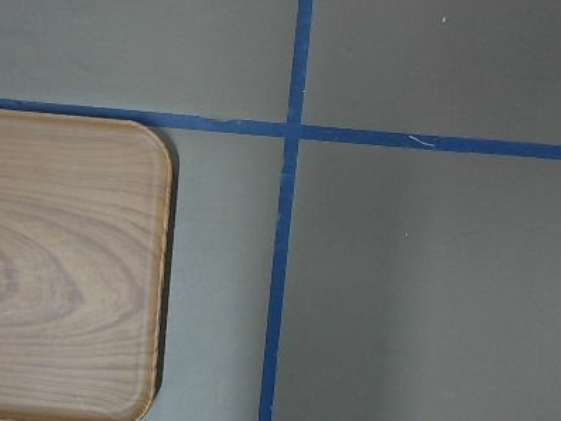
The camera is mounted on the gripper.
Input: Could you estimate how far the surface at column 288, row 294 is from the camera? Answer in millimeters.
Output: 479 millimeters
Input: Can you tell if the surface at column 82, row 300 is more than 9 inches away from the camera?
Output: Yes
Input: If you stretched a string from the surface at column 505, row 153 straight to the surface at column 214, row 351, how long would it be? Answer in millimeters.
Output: 253 millimeters
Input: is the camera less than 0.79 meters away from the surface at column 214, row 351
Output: Yes
